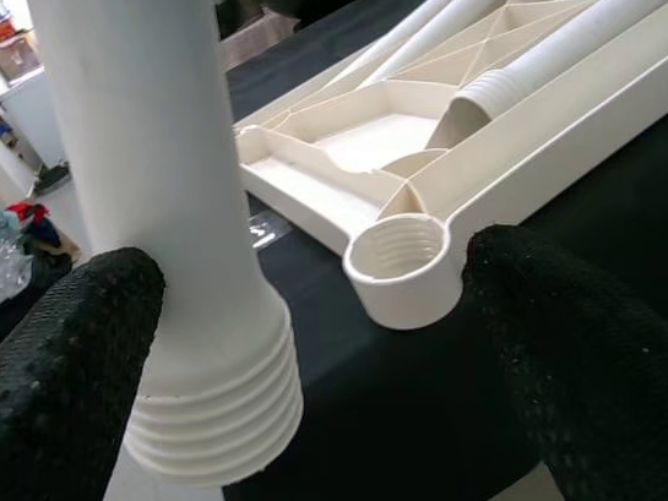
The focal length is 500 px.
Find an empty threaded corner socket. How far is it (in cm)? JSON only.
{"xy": [395, 260], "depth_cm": 24.4}
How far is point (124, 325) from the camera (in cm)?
8.2
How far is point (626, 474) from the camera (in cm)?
6.2
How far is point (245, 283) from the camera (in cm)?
12.0
